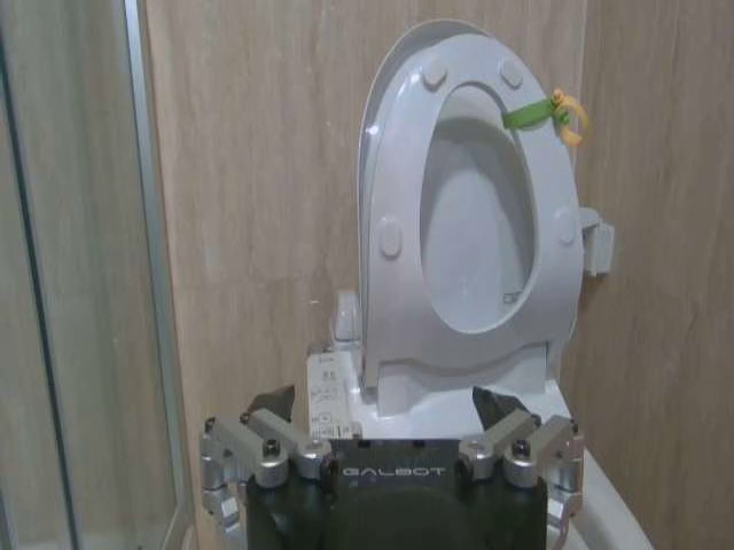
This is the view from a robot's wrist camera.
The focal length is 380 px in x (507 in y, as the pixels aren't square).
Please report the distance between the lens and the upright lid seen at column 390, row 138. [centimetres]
57.9

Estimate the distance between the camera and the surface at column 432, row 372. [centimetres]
68.1

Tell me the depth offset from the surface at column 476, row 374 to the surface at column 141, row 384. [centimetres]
14.5

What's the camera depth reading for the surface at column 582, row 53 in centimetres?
98.6

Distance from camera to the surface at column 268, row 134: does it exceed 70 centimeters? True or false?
True.

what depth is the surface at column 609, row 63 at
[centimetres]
91.3

